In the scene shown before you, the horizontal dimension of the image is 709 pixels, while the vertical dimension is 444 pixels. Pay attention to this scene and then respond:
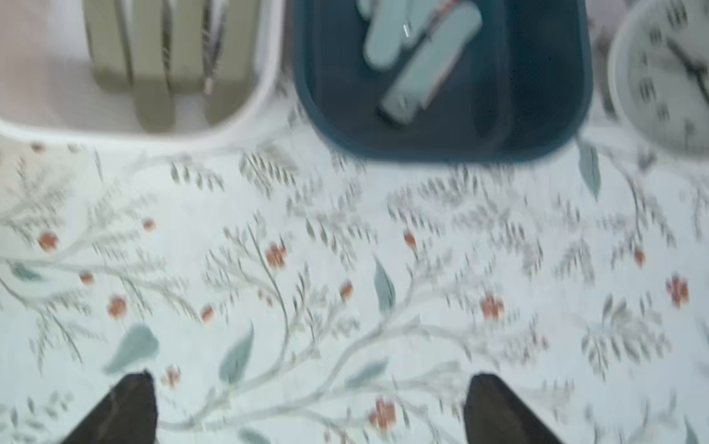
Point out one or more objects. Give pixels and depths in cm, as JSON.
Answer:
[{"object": "white alarm clock", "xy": [699, 68], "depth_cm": 26.3}]

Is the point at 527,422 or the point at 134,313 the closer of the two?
the point at 527,422

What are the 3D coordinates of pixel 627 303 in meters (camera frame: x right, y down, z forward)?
(0.175, 0.046, 0.315)

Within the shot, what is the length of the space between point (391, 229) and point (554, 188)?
11.7 cm

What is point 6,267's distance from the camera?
9.67 inches

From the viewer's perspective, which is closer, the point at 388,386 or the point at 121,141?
the point at 121,141

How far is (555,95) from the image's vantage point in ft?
0.87

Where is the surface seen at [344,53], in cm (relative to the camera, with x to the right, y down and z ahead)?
(-0.7, -10.8, 28.7)

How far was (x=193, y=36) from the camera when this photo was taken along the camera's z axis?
262 mm

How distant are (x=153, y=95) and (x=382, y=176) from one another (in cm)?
15.6

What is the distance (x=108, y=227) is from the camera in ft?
0.84

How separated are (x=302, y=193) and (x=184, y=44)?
0.391 ft

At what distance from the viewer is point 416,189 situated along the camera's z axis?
0.966ft

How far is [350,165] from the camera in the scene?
0.29 metres

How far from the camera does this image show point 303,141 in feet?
0.93

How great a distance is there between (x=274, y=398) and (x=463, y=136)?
0.20 metres

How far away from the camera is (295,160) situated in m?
0.28

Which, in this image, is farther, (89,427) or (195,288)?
(195,288)
